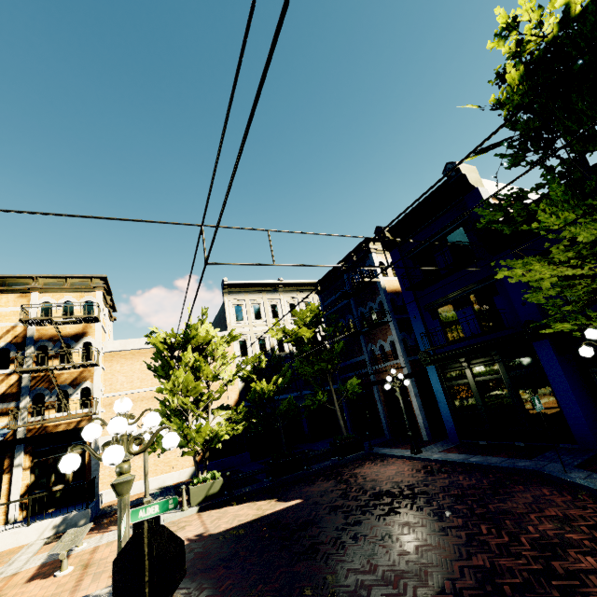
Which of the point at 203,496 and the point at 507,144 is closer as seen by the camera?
the point at 507,144

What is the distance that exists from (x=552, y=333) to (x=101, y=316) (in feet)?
70.5

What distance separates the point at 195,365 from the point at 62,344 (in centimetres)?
872

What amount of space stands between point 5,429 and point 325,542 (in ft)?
52.6

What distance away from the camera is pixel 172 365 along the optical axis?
13312 millimetres

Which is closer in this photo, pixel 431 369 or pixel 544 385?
pixel 544 385

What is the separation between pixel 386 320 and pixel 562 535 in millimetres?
12628

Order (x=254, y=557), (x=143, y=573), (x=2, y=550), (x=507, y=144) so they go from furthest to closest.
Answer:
(x=2, y=550) → (x=254, y=557) → (x=507, y=144) → (x=143, y=573)

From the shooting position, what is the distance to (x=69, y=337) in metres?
16.6

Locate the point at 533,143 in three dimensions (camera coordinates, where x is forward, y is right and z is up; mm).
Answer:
(7777, 6113, 4047)

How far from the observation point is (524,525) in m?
6.20

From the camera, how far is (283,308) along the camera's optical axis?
2662 cm

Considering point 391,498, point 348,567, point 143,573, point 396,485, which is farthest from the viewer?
point 396,485

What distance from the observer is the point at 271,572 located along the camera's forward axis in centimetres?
638

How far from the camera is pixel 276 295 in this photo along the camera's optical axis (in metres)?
26.9

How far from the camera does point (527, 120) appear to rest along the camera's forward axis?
5.98 m

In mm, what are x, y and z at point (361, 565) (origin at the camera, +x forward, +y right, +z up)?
(5961, 1257, -5337)

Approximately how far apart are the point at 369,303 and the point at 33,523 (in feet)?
62.9

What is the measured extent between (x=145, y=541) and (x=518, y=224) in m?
9.77

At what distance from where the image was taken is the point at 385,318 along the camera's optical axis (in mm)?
17922

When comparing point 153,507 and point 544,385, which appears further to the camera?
point 544,385

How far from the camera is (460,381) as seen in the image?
44.3ft

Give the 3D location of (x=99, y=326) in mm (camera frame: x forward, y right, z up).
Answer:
(17281, -11530, -1593)
